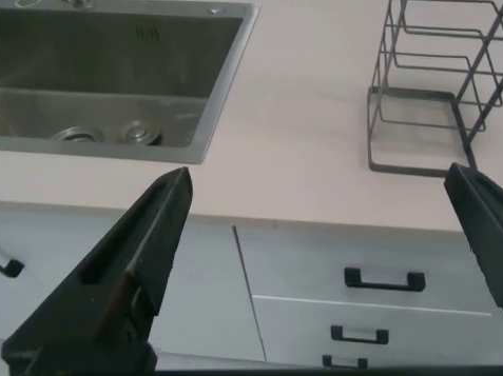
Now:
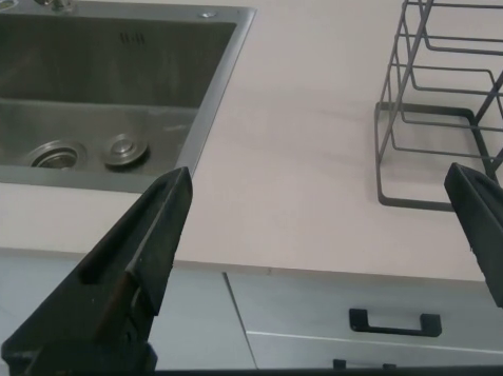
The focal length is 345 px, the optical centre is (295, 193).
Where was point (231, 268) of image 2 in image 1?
[240, 221]
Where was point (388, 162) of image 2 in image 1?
[378, 136]
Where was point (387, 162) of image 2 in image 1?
[377, 136]
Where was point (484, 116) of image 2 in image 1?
[463, 96]
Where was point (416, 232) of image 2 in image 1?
[401, 192]
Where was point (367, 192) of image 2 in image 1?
[359, 160]
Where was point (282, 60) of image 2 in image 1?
[282, 51]
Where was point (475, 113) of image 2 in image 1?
[455, 95]
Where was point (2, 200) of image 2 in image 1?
[41, 168]
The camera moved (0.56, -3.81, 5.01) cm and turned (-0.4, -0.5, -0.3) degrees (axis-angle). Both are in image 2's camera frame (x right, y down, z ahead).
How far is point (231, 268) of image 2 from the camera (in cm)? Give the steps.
Match in image 1: (240, 221)
Lens distortion: small
Without the rotation = (240, 221) rotated by (0.4, 0.5, 0.3) degrees = (243, 218)
Shift in y = 218 - 268 = -50 px
Pixels from centre = 218 - 193 = 25 px
Depth = (focal length * move down - pixels from centre * move ahead) / shift = (345 * (-3.81) - 25 * 5.01) / (-50) = (-1314.45 - 125.25) / (-50) = -1439.7 / (-50) = 28.8 cm
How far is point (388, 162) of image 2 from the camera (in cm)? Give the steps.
Match in image 1: (378, 136)
Lens distortion: small
Without the rotation = (378, 136) rotated by (0.4, 0.5, 0.3) degrees = (382, 134)
Shift in y = 134 - 162 = -28 px
Pixels from centre = 134 - 193 = -59 px
Depth = (focal length * move down - pixels from centre * move ahead) / shift = (345 * (-3.81) - (-59) * 5.01) / (-28) = (-1314.45 - (-295.59)) / (-28) = -1018.86 / (-28) = 36.4 cm
